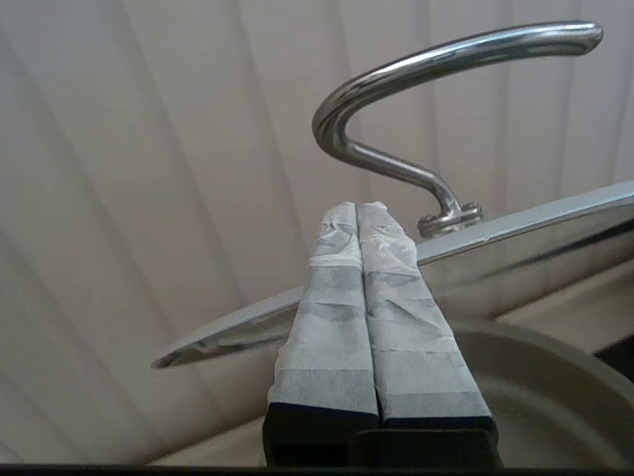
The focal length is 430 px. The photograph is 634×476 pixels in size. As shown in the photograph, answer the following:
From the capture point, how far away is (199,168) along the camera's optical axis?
0.36m

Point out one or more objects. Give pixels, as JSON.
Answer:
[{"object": "handle", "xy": [448, 55]}]

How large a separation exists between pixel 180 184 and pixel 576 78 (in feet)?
1.31

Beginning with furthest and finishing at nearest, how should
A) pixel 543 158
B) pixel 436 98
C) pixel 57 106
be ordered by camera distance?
pixel 543 158
pixel 436 98
pixel 57 106

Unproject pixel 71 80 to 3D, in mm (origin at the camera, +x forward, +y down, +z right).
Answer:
(302, -111, -172)

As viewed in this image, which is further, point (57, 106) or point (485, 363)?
point (485, 363)

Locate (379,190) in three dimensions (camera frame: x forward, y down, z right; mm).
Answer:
(427, -47, 62)

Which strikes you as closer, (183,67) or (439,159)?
(183,67)

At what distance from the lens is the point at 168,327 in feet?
1.41

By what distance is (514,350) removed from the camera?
41.6cm

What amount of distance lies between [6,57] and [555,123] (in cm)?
48.6

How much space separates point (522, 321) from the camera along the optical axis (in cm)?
55.7

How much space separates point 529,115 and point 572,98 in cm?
5.0

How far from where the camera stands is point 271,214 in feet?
1.33

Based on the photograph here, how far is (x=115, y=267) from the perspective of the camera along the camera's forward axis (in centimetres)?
38.2

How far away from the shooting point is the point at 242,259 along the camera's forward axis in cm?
41.9

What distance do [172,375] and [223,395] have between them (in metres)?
0.07

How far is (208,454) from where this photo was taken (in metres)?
0.48
